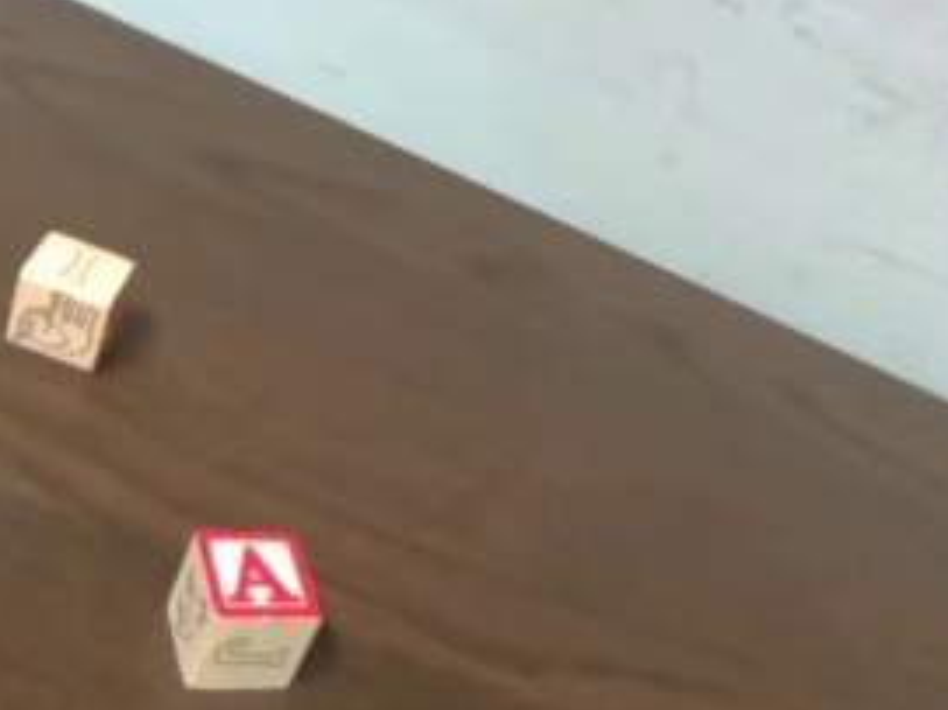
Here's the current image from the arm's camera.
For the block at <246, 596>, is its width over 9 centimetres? No
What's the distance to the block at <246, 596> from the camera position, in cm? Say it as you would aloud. Twenty-nine centimetres
